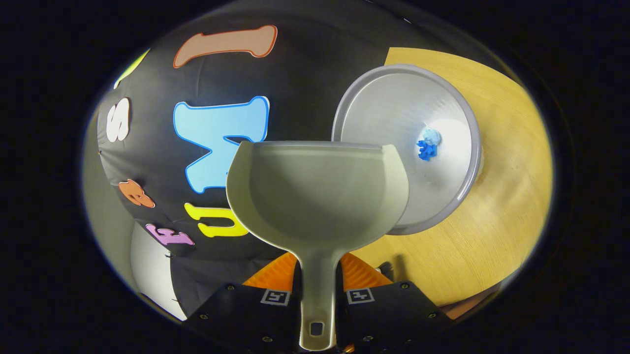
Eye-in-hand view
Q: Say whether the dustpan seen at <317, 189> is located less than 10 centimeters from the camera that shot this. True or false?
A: False
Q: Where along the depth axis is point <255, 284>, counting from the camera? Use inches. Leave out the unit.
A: 3.0
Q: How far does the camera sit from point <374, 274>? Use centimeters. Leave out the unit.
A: 8.7
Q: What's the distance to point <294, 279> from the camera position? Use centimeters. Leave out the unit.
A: 8.6
